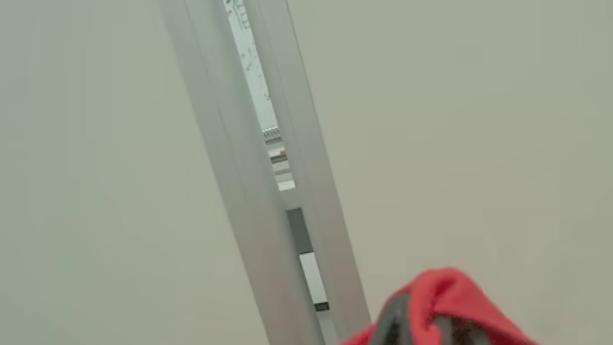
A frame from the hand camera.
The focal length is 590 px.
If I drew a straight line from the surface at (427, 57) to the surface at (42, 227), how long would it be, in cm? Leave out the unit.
32.7

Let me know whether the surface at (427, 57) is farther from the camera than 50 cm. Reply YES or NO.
NO

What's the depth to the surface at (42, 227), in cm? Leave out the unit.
49.9

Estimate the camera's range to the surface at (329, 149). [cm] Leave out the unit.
40.9

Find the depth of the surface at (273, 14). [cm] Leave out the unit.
41.3

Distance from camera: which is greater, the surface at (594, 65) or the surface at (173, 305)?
surface at (173, 305)

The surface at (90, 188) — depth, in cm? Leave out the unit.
47.8

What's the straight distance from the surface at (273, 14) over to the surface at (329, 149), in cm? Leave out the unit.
9.4

